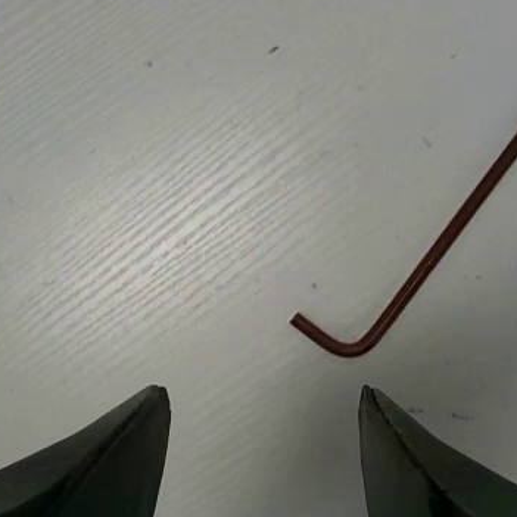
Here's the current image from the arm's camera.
1. Compared with the jaws, is the thin L-shaped hex key near <335, 345> on the left or the right? Use a full sentence.
The lateral correction needed for the thin L-shaped hex key near <335, 345> is to the right.
2. How far ahead of the fingertips is the thin L-shaped hex key near <335, 345>, measured along the gripper's pointing direction? Use a full sentence.
In the gripper's forward direction, the gap from the tips to the thin L-shaped hex key near <335, 345> measures 70 millimeters.
